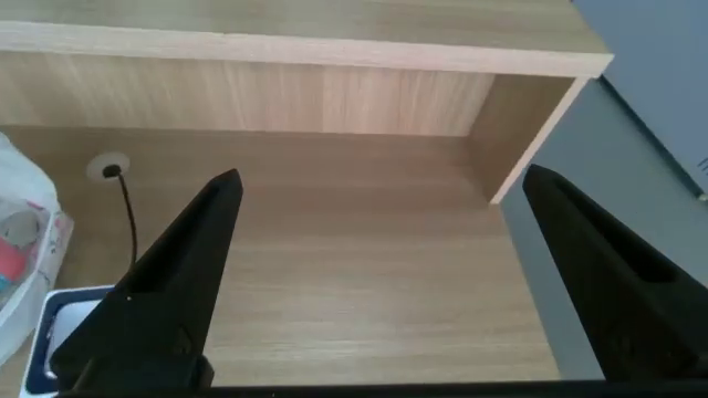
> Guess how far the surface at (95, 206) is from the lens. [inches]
around 19.8 inches
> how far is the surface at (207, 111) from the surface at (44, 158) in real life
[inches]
around 9.8 inches
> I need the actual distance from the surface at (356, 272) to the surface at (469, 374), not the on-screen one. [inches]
around 7.0 inches
